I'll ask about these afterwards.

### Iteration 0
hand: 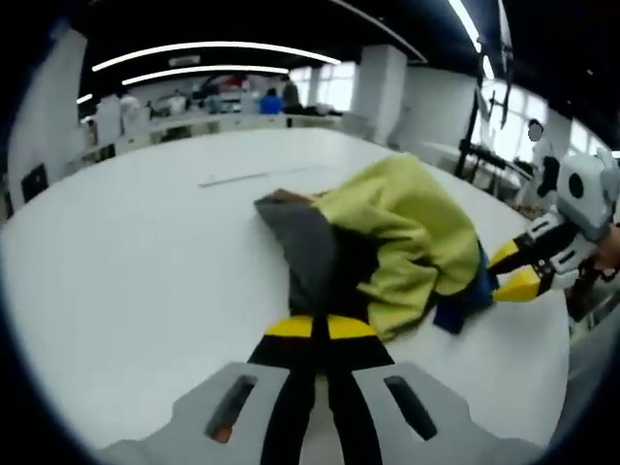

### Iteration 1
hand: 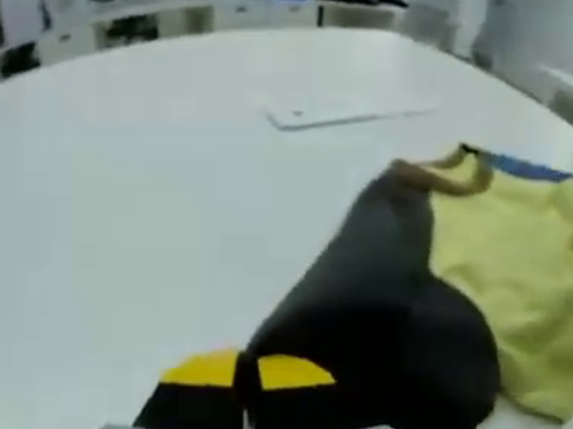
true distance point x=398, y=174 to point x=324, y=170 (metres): 0.06
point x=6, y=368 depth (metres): 0.12
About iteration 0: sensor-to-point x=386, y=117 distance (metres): 3.68
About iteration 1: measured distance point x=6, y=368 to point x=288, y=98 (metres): 0.40
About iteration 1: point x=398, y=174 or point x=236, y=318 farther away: point x=398, y=174
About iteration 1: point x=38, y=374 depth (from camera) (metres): 0.12
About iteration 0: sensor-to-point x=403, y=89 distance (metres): 3.85
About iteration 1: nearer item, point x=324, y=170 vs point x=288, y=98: point x=324, y=170
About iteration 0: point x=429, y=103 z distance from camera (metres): 3.54
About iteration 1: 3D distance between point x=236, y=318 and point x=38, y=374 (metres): 0.12
